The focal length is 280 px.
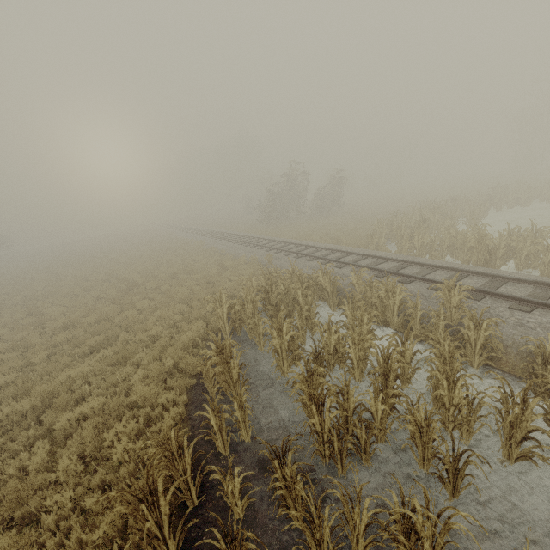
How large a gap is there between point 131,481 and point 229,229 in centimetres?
3228

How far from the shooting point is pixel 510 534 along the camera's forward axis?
396cm

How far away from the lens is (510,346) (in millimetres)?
6875

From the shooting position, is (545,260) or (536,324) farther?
(545,260)

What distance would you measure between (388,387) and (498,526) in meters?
2.38

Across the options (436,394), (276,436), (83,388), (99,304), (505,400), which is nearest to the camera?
(505,400)

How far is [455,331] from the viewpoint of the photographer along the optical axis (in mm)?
7922

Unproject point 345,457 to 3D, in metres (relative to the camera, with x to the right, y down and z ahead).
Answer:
(1.22, 3.19, 4.81)

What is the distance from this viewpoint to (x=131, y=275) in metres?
20.5

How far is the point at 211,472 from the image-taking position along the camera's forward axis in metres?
5.45

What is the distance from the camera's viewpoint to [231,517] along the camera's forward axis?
4633 millimetres

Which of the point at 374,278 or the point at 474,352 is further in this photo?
the point at 374,278

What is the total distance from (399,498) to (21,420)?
923 cm

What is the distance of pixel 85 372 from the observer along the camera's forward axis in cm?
877

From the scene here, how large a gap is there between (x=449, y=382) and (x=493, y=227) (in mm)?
20285

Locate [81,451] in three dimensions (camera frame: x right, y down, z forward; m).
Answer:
(-4.35, 3.97, 6.18)

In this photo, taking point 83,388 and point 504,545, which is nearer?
point 504,545

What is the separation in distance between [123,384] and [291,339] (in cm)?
524

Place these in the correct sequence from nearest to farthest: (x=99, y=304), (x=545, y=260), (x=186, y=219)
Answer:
(x=545, y=260)
(x=99, y=304)
(x=186, y=219)

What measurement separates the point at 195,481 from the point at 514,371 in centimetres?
745

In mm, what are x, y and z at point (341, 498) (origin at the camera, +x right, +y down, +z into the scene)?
(901, 3029, 3721)

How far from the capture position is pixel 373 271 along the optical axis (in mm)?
12594
